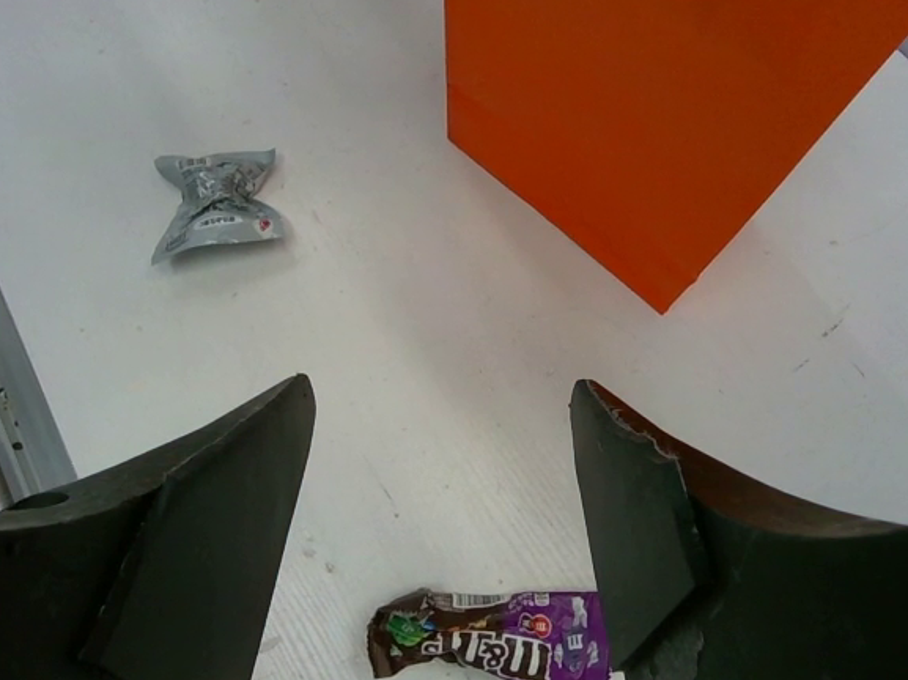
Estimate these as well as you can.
Please find the distance between the paper bag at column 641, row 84 and the gripper's fingertips.
(A) 32.8 cm
(B) 20.4 cm
(C) 12.7 cm
Answer: B
From the wrist camera view, how far is the dark purple candy wrapper from the fingertips?
(A) 23.5 cm
(B) 52.9 cm
(C) 35.3 cm
Answer: A
